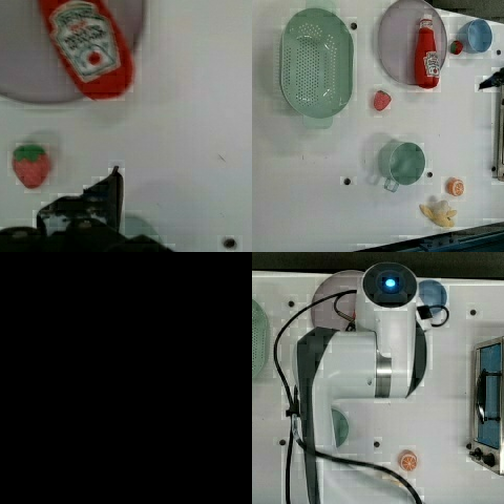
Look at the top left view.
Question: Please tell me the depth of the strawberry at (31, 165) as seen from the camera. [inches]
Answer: 14.7 in

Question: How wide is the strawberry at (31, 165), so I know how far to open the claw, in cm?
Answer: 4.2 cm

